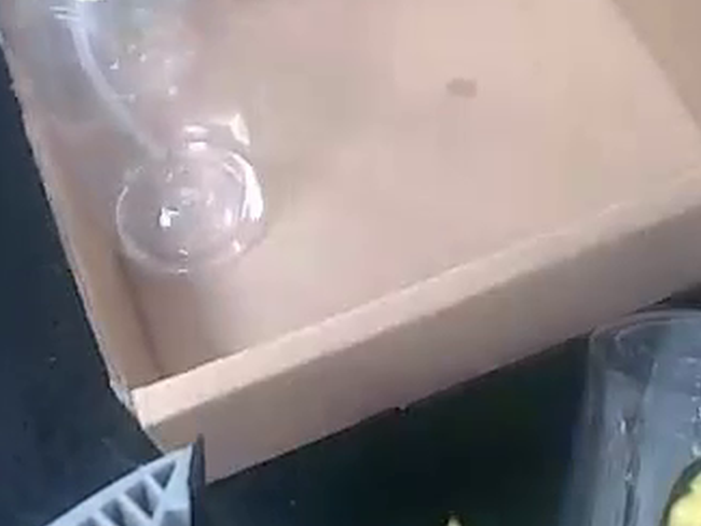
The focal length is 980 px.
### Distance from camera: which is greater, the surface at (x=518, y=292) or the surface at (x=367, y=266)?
the surface at (x=367, y=266)

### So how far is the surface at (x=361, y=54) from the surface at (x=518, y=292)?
108 millimetres

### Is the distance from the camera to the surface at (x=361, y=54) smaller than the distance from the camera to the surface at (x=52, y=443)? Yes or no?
no

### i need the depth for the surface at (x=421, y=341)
189 millimetres

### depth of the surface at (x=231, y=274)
241 millimetres

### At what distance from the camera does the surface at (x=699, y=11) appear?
244 millimetres

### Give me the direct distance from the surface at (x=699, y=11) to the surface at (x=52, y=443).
185 millimetres

